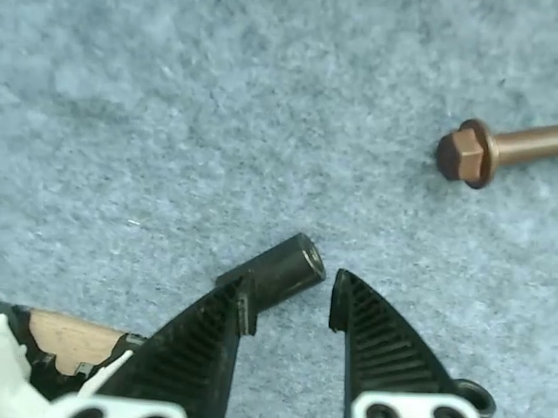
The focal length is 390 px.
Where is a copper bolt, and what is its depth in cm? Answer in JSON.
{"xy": [469, 154], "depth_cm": 10.7}
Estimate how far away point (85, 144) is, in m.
0.12
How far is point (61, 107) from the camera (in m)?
0.12
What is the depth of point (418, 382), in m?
0.08
